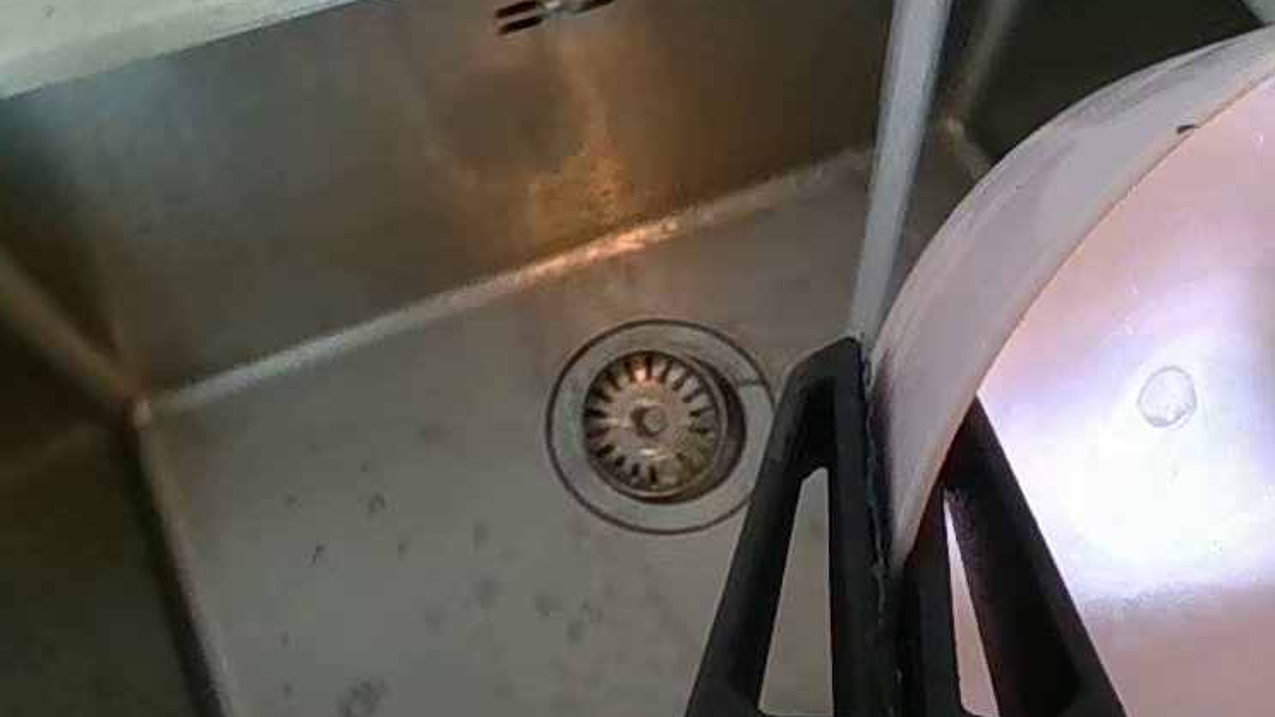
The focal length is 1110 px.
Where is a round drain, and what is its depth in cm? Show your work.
Location: (659, 402)
Endpoints: (630, 527), (682, 323)
Size in pixels = √((682 - 630)² + (527 - 323)²) = 211 px
True size ≈ 11.3 cm
Distance = focal length × true size / size in pixels = 1110 × 11.3 / 211 = 59.4 cm
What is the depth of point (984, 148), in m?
0.626
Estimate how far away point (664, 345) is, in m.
0.579
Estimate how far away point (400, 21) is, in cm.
41.2
